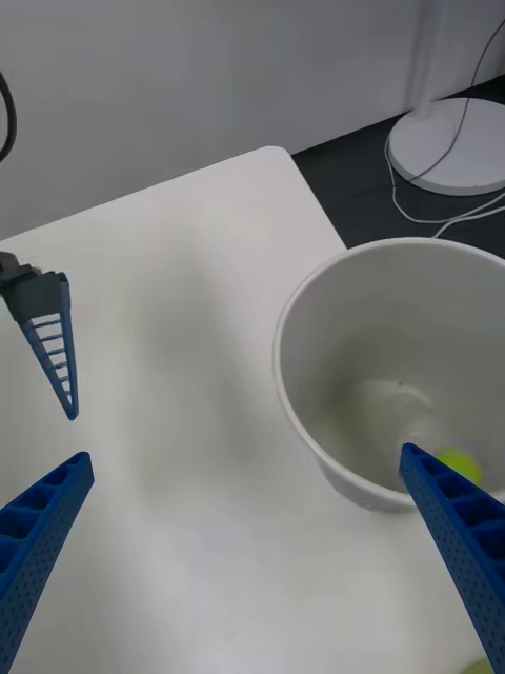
(1) distance from camera to the plastic bottle at <417, 417>? (Unit: inches) Answer in JSON.
Solution: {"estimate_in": 19.3}
(2) please estimate depth for the gray bin at <316, 348>
(Unit: inches) Answer in JSON.
Solution: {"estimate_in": 15.9}
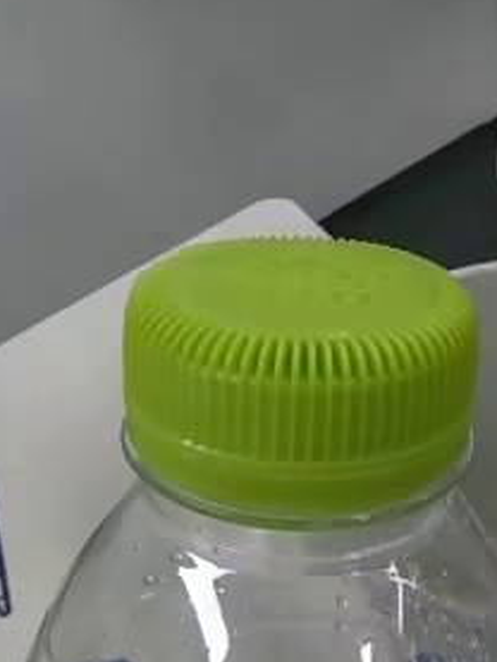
(3) distance from camera to the point at <309, 53>? (Unit: inches) Answer in JSON.
Solution: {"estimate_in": 76.8}
(4) please estimate depth for the point at <278, 108>
(Unit: inches) Answer in JSON.
Solution: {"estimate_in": 78.3}
